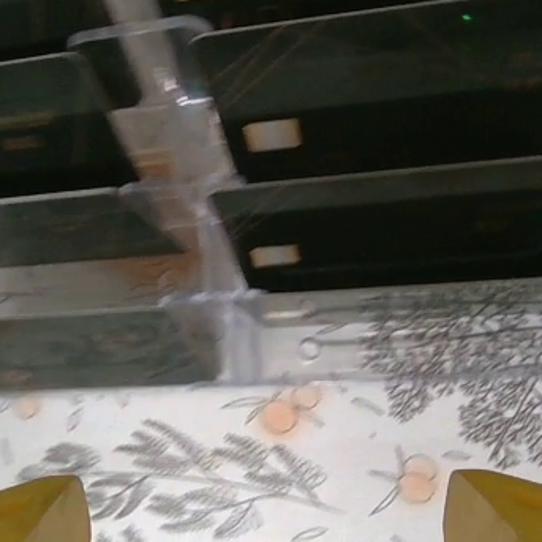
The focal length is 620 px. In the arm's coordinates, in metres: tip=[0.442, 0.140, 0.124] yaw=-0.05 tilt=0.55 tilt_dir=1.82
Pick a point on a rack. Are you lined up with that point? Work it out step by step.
Rack: pixel (168, 269)
Where the gripper would land: (323, 405)
Offset right in the image ≈ -0.051 m
Offset up in the image ≈ 0.045 m
Image right, in the arm's axes = (cos(yaw), sin(yaw)) = (cos(-0.05), sin(-0.05)) = (0.999, -0.050)
Image up, in the arm's axes = (-sin(yaw), cos(yaw)) = (0.050, 0.999)
Move = offset right · image right + offset up · image up = -0.051 · (0.999, -0.050) + 0.045 · (0.050, 0.999) = (-0.049, 0.048) m
Target = tip + move = (0.442, 0.140) + (-0.049, 0.048) = (0.393, 0.188) m
Distance to move = √((-0.049)² + 0.048²) = 0.069 m
Lined up (within 0.02 m)? 0.069 ≥ 0.02, so no
